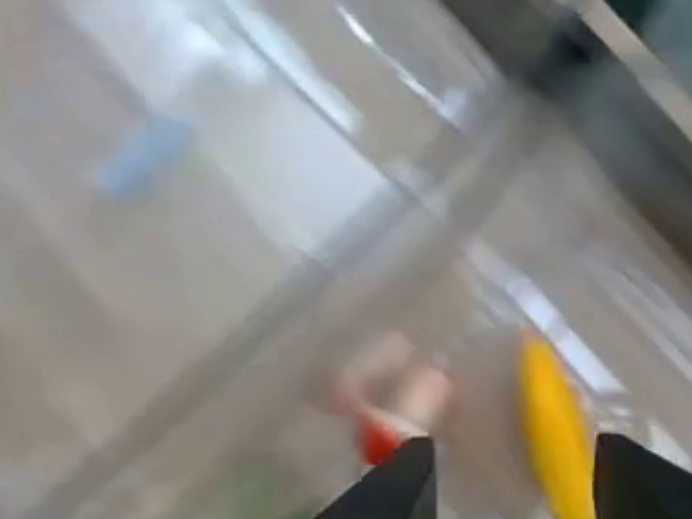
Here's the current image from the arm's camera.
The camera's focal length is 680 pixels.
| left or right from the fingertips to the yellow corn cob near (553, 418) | Right. |
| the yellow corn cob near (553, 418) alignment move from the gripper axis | Right: 0.9 inches, down: 1.4 inches. |
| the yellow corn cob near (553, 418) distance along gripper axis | 3.6 inches. |
